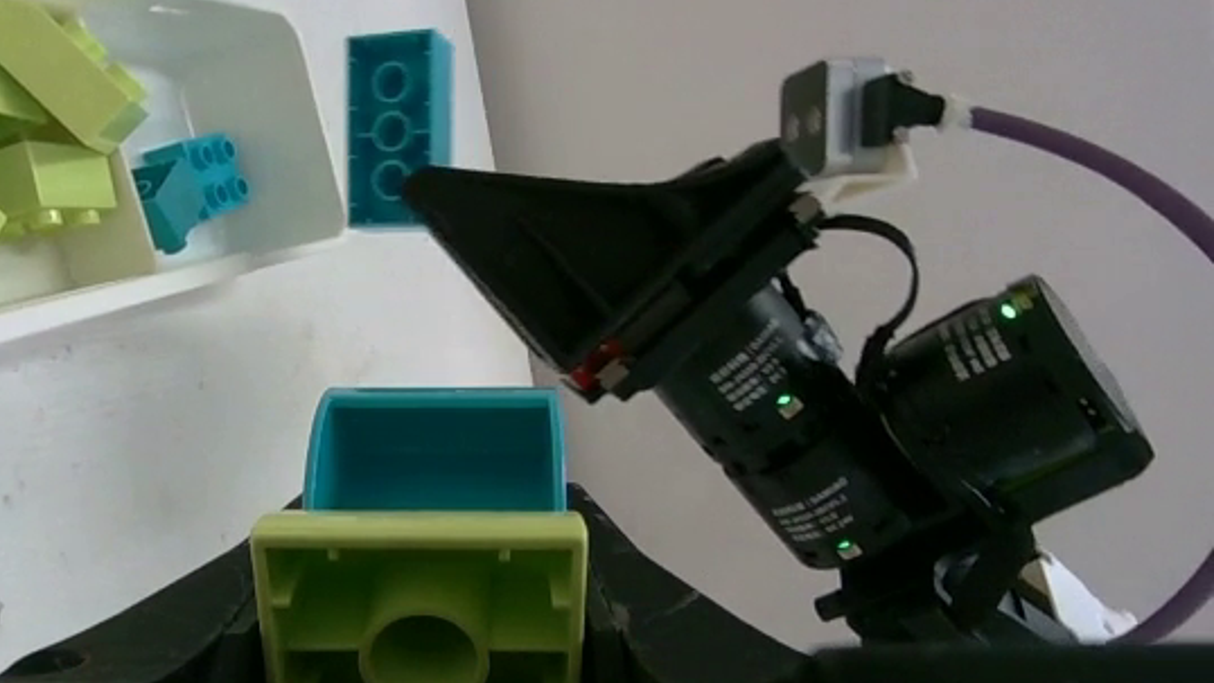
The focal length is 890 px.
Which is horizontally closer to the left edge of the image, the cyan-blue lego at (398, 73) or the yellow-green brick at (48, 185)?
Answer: the yellow-green brick
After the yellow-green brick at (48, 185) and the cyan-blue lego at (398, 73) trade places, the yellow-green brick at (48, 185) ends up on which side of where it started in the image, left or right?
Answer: right
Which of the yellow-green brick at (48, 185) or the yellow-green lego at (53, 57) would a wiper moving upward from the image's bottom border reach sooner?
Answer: the yellow-green brick
